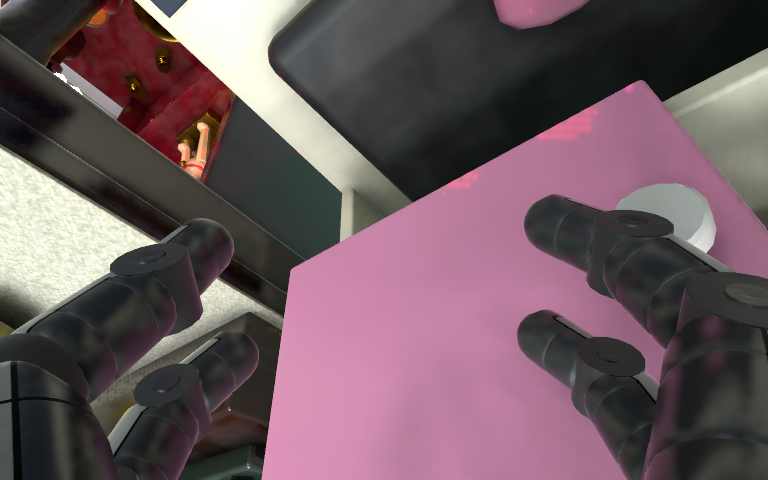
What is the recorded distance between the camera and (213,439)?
333 mm

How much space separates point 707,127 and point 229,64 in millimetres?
310

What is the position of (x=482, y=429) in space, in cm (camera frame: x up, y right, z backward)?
(-7.3, 3.8, -17.7)

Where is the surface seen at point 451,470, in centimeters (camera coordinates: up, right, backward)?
(-8.8, 2.6, -17.6)

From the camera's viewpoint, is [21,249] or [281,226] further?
[281,226]

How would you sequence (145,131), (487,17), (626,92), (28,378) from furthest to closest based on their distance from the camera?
(145,131) → (487,17) → (626,92) → (28,378)

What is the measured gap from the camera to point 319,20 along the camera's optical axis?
0.293 metres

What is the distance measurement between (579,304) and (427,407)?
7.6 centimetres

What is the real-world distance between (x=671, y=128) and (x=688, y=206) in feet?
0.239

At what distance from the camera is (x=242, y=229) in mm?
380

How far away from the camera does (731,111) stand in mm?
226

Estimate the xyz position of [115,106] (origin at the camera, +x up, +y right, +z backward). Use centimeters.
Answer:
(34.7, -69.9, -120.5)

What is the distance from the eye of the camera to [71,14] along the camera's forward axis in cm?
36.5

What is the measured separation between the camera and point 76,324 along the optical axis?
0.262 feet

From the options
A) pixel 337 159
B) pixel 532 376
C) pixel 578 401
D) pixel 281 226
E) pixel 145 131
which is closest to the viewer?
pixel 578 401

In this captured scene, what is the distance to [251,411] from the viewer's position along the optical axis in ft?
1.016

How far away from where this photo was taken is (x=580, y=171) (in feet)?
0.714

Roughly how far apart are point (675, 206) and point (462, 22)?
7.83 inches

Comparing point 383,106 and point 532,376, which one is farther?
point 383,106

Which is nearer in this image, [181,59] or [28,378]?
[28,378]

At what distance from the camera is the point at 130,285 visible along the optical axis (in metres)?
0.092

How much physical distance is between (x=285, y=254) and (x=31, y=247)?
0.181 m

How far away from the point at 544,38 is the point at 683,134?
0.140 metres
